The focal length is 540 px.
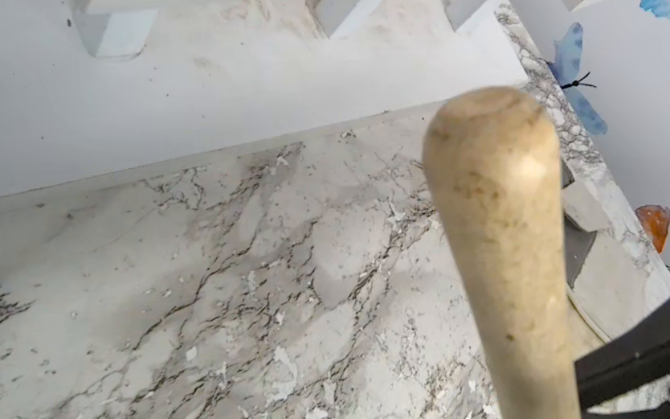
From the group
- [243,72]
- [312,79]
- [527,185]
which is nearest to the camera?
[527,185]

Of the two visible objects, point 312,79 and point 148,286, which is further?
point 312,79

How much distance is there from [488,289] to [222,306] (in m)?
0.255

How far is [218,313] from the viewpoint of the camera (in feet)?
1.040

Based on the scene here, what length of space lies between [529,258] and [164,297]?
25.9 cm

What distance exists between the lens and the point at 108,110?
0.313 m

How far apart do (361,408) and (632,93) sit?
1.790 feet

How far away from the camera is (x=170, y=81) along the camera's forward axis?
338 millimetres

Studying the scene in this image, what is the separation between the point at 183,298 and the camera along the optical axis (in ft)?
1.021

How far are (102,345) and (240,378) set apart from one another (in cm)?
6.6

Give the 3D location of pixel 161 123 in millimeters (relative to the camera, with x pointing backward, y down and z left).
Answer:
(-325, -46, 91)

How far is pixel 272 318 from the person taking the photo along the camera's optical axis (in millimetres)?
330

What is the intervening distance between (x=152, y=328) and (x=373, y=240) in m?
0.149

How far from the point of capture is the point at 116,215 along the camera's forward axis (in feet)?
1.020

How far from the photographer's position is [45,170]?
287mm

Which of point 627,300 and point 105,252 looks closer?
point 105,252

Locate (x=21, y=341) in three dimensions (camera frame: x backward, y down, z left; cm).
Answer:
(-27.3, 5.1, 12.8)

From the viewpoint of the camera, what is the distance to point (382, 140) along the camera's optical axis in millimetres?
431

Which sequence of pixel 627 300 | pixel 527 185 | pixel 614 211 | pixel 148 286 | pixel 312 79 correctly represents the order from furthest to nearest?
pixel 614 211
pixel 627 300
pixel 312 79
pixel 148 286
pixel 527 185

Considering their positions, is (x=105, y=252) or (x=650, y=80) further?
(x=650, y=80)

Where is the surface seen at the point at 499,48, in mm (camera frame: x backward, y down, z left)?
(-558, -164, -180)

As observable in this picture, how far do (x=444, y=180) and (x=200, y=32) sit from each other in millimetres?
321

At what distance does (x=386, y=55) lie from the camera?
17.78 inches
